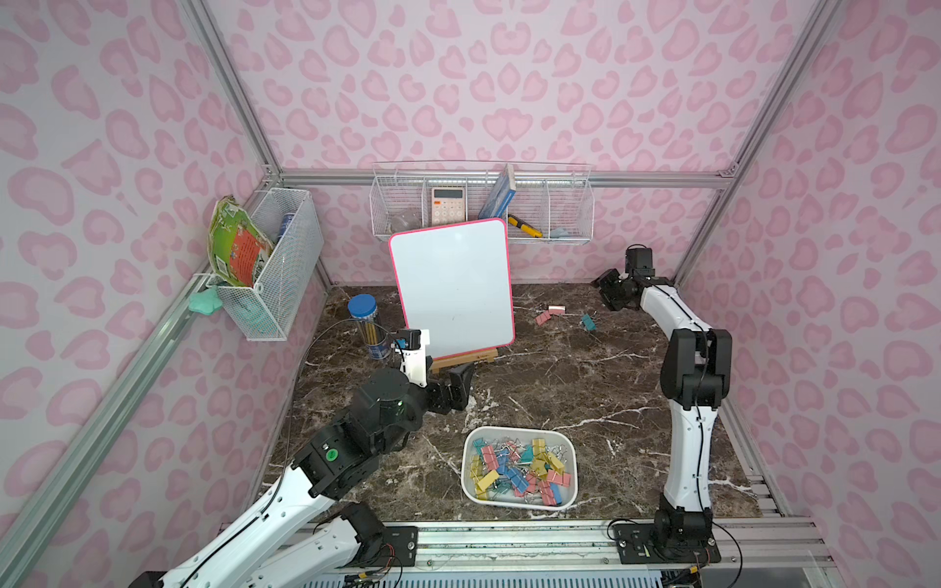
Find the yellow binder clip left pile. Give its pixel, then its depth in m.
(482, 479), 0.779 m
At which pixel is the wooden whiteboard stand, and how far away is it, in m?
(487, 355), 0.990 m
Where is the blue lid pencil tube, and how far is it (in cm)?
(363, 308), 90.5 cm
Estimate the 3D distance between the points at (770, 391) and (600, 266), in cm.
57.7
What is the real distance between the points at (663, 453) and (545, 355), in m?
0.372
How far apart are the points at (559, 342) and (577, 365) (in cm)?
8.6
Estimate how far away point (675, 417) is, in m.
0.656
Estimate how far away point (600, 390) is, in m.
0.979
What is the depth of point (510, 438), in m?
0.866
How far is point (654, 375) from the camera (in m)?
1.008
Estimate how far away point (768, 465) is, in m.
0.892
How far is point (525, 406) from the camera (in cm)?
95.0
